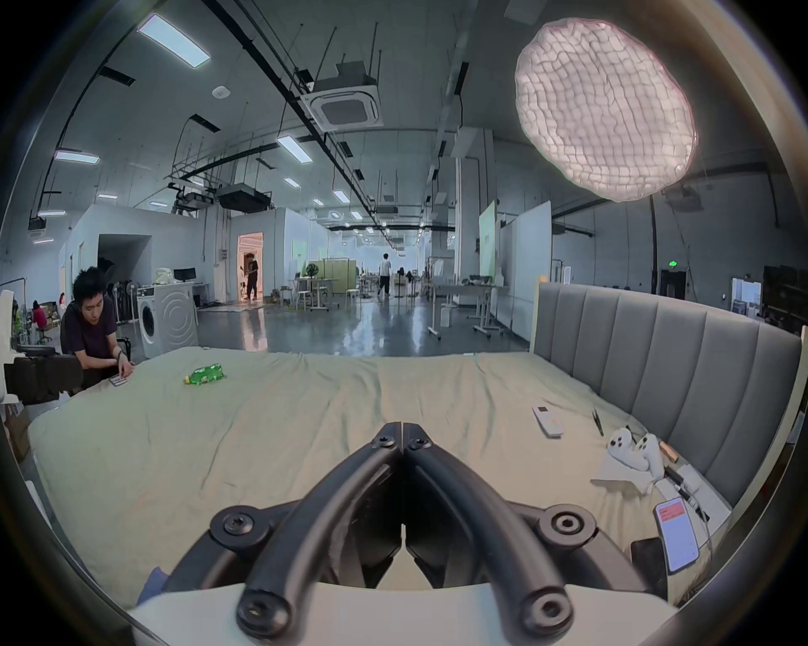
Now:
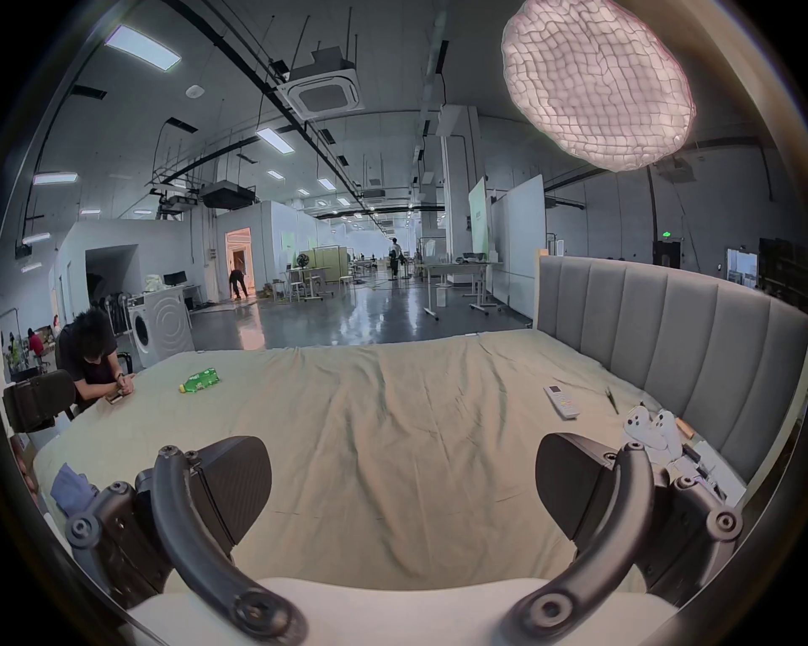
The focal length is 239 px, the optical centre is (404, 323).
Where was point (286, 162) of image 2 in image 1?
[303, 172]
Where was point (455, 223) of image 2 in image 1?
[464, 245]
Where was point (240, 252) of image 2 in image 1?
[251, 256]
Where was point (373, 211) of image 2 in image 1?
[384, 227]
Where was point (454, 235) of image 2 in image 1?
[462, 256]
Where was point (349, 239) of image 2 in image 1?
[359, 253]
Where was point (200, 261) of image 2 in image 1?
[210, 260]
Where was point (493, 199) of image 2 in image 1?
[502, 223]
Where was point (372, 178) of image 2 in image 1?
[386, 194]
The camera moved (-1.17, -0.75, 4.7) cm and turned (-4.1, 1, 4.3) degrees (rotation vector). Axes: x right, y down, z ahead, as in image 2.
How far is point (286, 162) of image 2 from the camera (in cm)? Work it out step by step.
In image 1: (303, 172)
Lens distortion: too large to triangulate
Depth ≈ 565.9 cm
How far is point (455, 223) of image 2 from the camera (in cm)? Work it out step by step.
In image 1: (464, 245)
Lens distortion: small
Without the rotation = (464, 245) rotated by (4.1, -1, -4.3) degrees = (454, 222)
Shift in x = 454 - 455 = -1 px, too small to triangulate
Depth ≈ 551.6 cm
